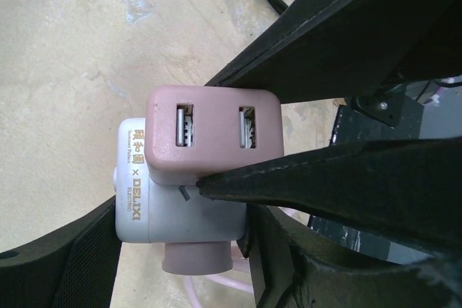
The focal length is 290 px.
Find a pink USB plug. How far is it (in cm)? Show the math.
Position in the image: (214, 132)
Endpoints: (145, 135), (282, 135)
Apparent span = 282 - 145 = 137 px
Actual span: about 4.0 cm
Depth = focal length * actual span / apparent span = 290 * 4.0 / 137 = 8.5 cm
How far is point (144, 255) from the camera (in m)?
0.250
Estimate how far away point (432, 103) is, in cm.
37.9
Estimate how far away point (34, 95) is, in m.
0.233
